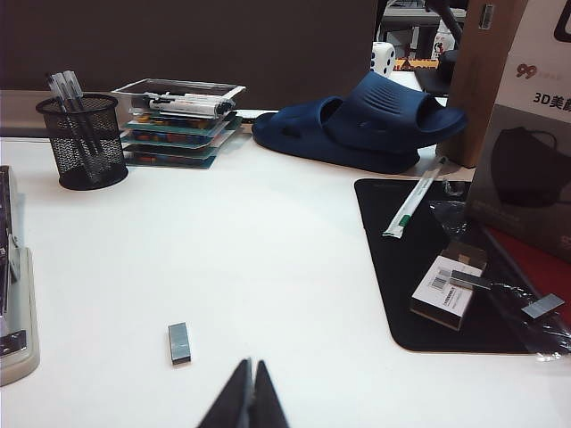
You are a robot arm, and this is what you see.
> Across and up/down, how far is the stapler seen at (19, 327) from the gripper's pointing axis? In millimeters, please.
The gripper should go 190 millimeters left and 142 millimeters down.
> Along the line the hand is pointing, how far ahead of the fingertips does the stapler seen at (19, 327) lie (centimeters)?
14.0 centimeters along the approach axis.
